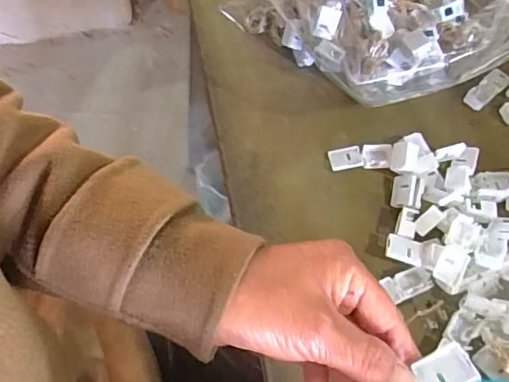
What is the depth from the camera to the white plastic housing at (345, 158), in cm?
43.8
